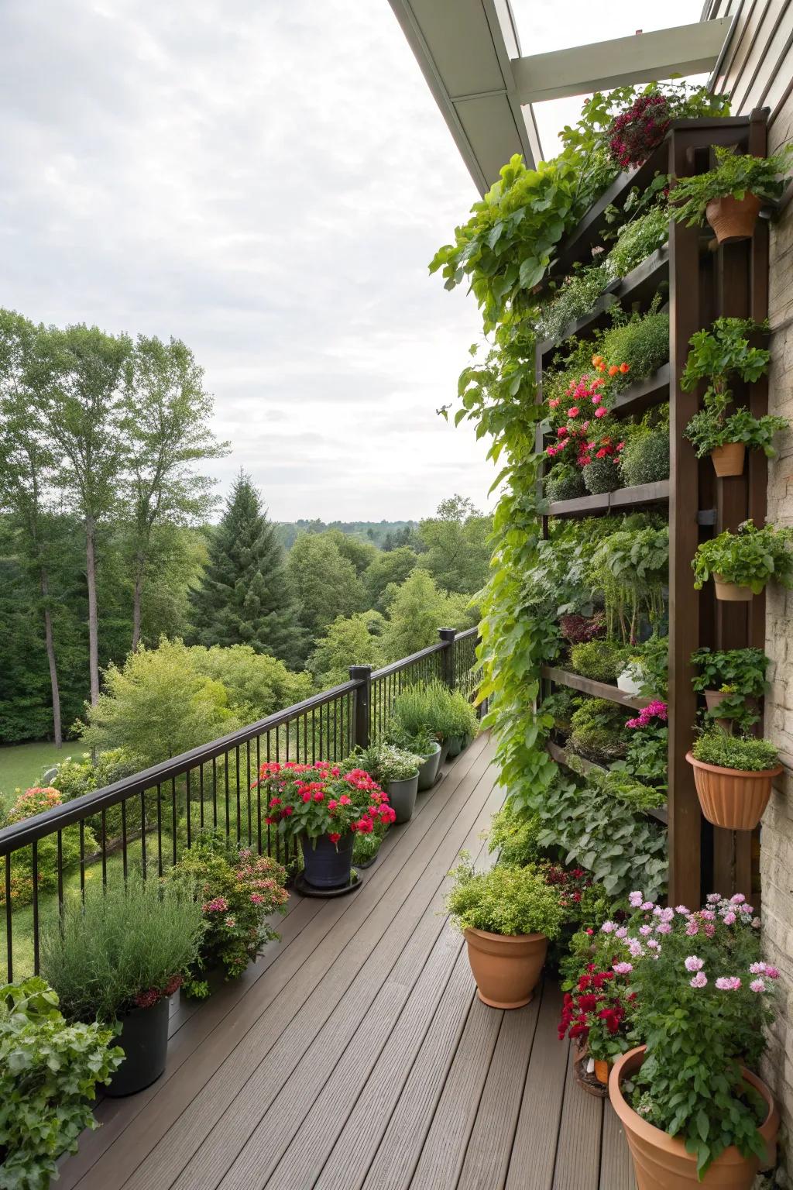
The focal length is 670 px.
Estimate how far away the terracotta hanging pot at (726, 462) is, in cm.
172.8
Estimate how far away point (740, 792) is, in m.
1.592
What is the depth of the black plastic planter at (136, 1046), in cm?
192.1
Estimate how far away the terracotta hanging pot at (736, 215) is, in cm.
167.8
